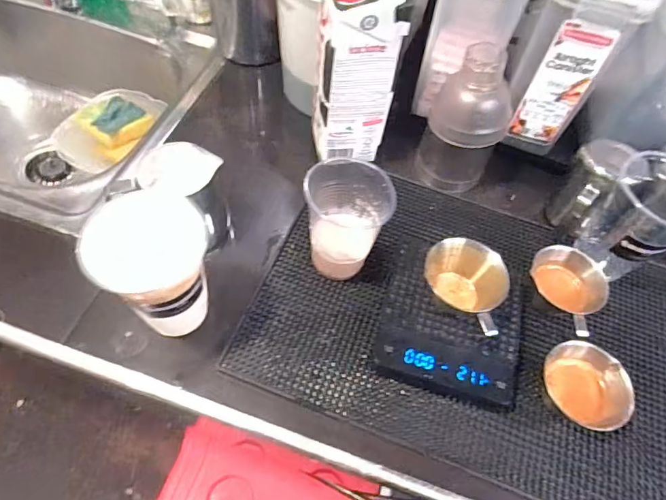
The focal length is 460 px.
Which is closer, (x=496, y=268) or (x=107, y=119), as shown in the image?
(x=496, y=268)

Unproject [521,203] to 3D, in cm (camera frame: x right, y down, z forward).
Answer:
(26.1, -6.4, 63.4)

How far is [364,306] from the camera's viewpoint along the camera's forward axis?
18.26 inches

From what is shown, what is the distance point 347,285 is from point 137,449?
1004mm

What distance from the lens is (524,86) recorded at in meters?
0.515

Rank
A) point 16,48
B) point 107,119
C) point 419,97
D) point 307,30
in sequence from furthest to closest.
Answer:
point 16,48 > point 107,119 > point 419,97 > point 307,30

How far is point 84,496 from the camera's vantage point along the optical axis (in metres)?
1.127

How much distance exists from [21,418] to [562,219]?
1.357m

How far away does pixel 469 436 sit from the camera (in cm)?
40.4

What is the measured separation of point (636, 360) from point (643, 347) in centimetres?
1.8

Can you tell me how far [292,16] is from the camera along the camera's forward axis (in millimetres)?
514

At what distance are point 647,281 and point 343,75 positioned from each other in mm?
401

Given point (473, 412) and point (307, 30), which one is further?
point (307, 30)

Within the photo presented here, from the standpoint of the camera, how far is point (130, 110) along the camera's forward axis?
70.7 cm

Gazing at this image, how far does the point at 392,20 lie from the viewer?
1.364ft

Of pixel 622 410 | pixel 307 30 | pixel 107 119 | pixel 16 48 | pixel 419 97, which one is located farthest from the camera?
pixel 16 48

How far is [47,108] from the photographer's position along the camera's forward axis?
0.860m

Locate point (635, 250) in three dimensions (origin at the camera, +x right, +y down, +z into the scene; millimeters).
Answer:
(284, 0, 431)

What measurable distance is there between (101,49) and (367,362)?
77.4cm

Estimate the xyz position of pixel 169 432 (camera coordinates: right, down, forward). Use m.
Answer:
(-0.431, 0.481, 1.204)

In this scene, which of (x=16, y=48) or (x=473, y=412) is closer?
(x=473, y=412)

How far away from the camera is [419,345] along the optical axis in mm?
420

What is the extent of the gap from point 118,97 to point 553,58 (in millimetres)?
624
